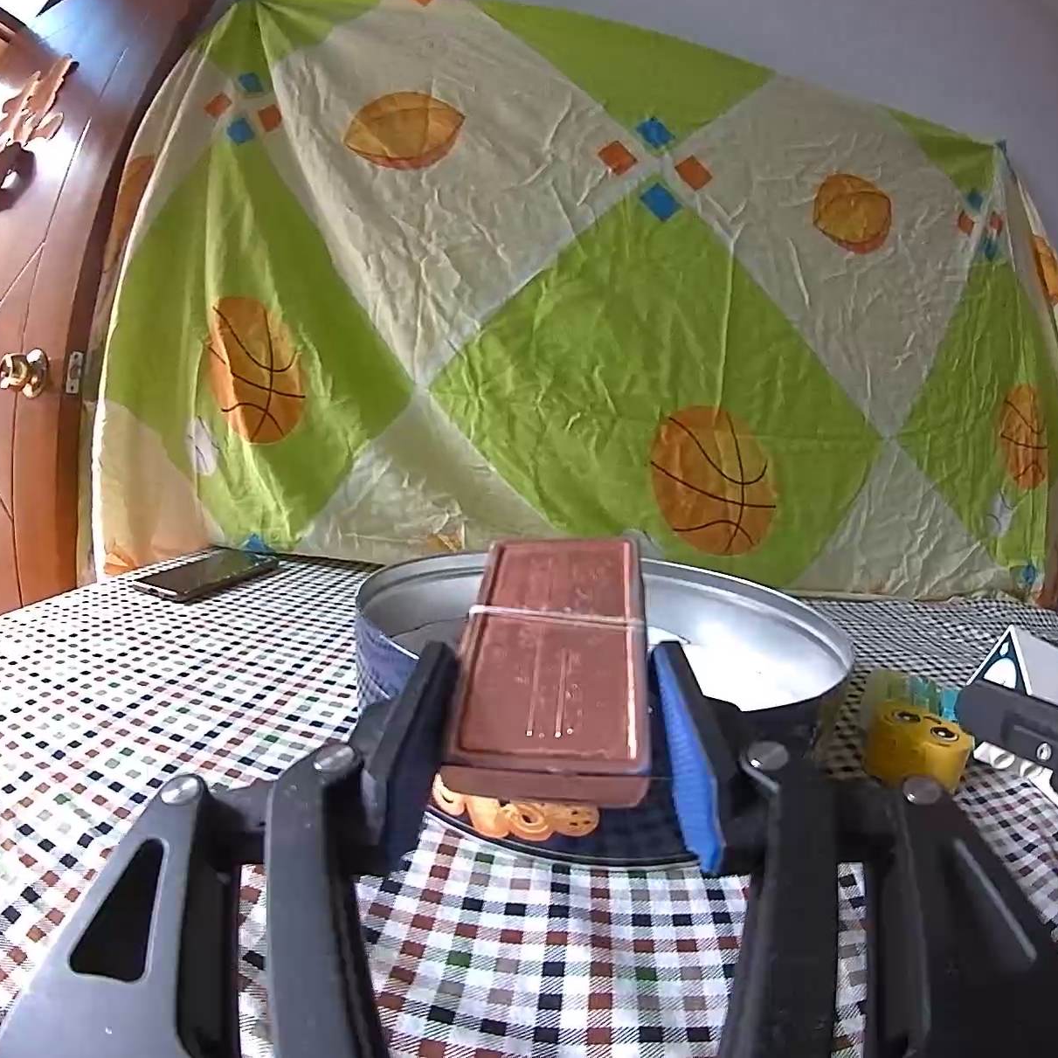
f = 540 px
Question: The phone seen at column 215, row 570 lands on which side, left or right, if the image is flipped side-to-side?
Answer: right

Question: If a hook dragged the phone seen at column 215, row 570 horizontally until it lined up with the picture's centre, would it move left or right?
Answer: right

